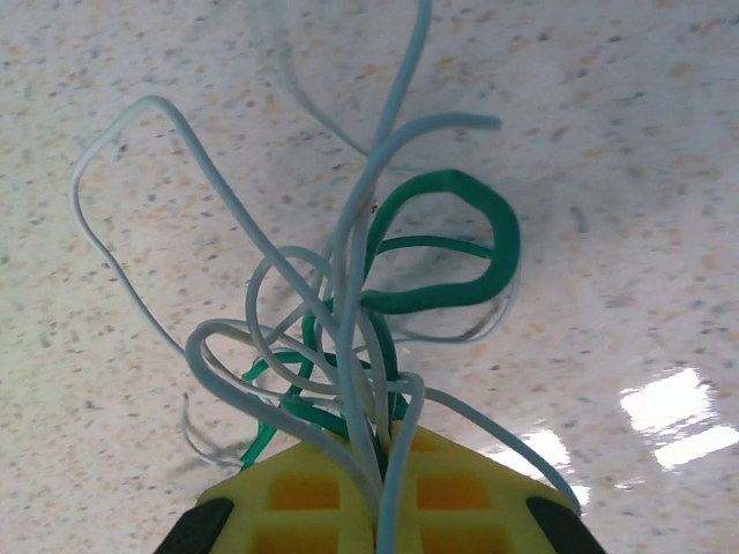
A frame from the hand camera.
The z-distance from the camera to the table at (601, 139) is 119 mm.
Of point (694, 306) and point (140, 488), the one sitting further away is point (140, 488).
The camera sees point (73, 477) at a depth of 188 mm.
Of point (590, 51) and point (224, 74), the shallower in depth is point (590, 51).
The depth of point (240, 161) is 147 mm.
